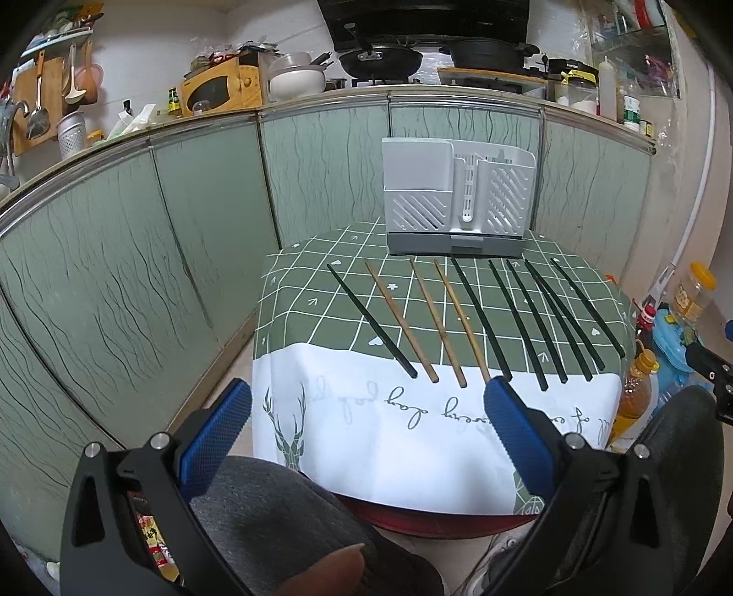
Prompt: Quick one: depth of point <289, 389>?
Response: 0.303 m, roughly.

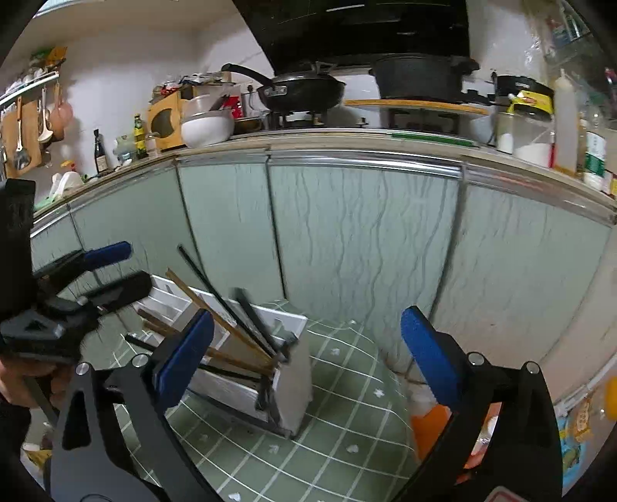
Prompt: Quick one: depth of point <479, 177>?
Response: 0.330 m, roughly.

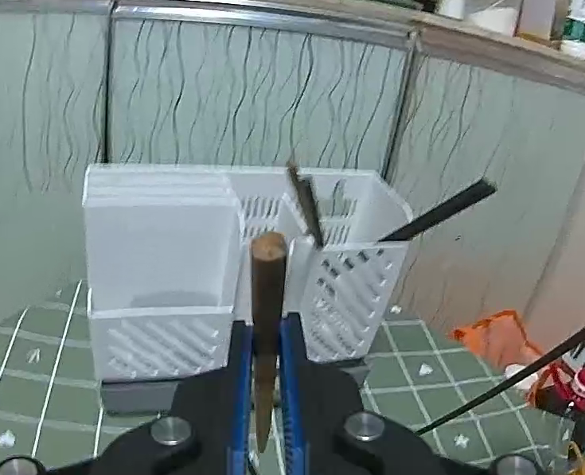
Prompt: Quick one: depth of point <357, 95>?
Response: 0.731 m, roughly.

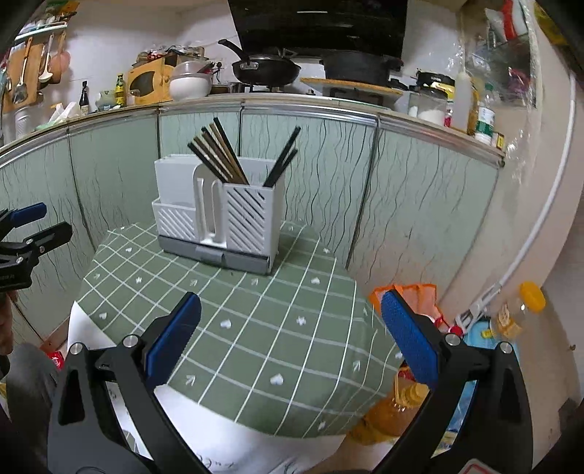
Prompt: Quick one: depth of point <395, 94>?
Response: 0.666 m, roughly.

